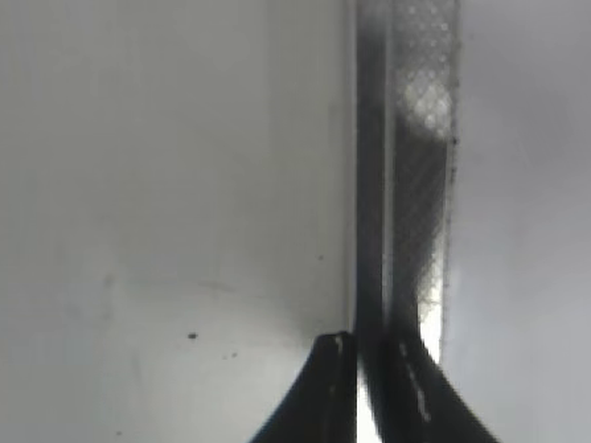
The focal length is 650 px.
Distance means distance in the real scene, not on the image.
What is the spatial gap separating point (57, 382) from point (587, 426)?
103mm

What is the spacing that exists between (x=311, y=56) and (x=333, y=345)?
4.9cm

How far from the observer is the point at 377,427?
12.9 cm

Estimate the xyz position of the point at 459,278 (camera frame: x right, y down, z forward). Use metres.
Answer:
(0.030, 0.011, 0.119)

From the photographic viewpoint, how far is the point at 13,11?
106 mm

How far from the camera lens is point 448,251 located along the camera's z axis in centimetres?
11.7

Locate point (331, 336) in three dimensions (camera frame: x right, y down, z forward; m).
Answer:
(0.006, 0.021, 0.117)

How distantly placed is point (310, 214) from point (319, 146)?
0.042 feet

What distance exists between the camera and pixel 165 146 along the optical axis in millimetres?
114

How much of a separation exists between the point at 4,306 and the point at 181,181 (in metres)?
0.037

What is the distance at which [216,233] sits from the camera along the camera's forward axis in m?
0.119

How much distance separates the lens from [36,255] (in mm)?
115

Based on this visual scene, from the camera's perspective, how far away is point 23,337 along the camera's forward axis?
0.393ft

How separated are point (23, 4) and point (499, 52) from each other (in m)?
0.076

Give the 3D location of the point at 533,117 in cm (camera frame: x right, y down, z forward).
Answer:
(4.1, -1.8, 10.9)

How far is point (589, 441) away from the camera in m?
0.131

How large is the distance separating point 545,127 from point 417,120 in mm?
23

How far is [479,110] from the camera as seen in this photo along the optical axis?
0.109 metres
